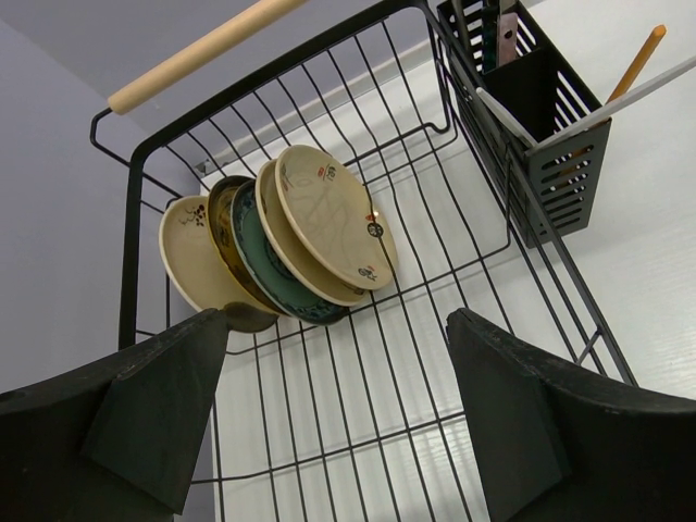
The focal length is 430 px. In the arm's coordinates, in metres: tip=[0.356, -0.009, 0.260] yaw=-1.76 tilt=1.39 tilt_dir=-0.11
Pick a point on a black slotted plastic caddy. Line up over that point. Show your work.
Black slotted plastic caddy: at (555, 152)
Going straight down, the gripper lands at: (472, 412)
Error right in the image ≈ 0.093 m
Error up in the image ≈ 0.110 m
Image right, in the arm's axes = (cos(yaw), sin(yaw)) = (cos(-1.76), sin(-1.76)) = (-0.188, -0.982)
Image up, in the arm's axes = (-sin(yaw), cos(yaw)) = (0.982, -0.188)
Move = error right · image right + error up · image up = 0.093 · (-0.188, -0.982) + 0.110 · (0.982, -0.188) = (0.091, -0.112) m
New position = tip + move = (0.356, -0.009) + (0.091, -0.112) = (0.447, -0.121) m
Length of the move = √(0.091² + (-0.112)²) = 0.144 m
Lined up to begin with (within 0.02 m)? 0.144 ≥ 0.02, so no
